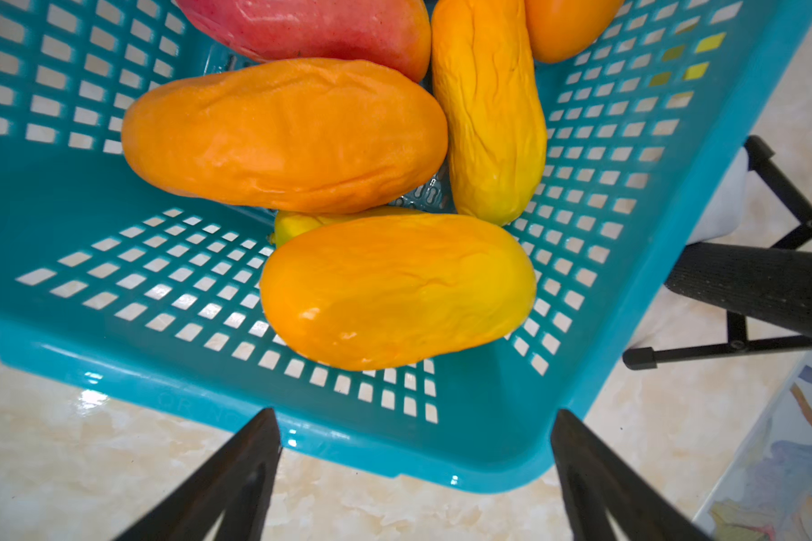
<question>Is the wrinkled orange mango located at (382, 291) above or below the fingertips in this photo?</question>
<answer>above</answer>
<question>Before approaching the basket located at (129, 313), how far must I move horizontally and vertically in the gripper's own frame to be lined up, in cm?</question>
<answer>10.7 cm to the left, 2.1 cm up</answer>
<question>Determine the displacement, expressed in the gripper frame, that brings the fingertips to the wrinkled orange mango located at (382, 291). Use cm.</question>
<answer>1.4 cm to the left, 3.1 cm up, 2.7 cm forward</answer>
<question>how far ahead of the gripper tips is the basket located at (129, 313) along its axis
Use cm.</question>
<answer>2.8 cm</answer>
